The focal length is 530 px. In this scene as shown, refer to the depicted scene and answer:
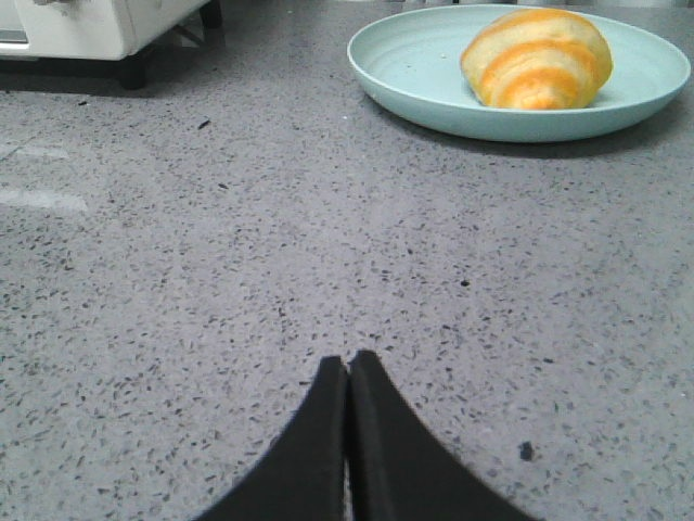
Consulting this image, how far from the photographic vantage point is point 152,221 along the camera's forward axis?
23.7cm

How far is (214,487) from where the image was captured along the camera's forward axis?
0.463ft

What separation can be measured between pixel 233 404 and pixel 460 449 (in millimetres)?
68

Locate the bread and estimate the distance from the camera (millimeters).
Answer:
(537, 56), 285 millimeters

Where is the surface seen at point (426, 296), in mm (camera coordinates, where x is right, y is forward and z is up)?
(28, 198, -18)

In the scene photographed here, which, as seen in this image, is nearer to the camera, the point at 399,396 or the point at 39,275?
the point at 399,396

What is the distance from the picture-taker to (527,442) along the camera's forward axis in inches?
5.94

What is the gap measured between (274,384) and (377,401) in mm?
83

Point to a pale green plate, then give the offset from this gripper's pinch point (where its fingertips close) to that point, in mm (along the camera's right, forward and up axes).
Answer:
[422,60], offset (51, 271, 169)

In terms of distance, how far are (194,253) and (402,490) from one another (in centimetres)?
17.1

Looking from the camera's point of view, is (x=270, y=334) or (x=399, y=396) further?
(x=270, y=334)

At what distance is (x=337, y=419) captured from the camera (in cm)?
8.6

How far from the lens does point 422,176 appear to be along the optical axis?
0.266 metres

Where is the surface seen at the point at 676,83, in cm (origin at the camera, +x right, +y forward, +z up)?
(18.0, 29.7, 9.2)

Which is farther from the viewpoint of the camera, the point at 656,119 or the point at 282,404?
the point at 656,119

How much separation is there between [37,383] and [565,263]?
192 mm

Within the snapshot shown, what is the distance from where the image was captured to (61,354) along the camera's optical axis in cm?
17.7

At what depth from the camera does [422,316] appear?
0.622 feet

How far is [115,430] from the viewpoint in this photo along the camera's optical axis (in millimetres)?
155
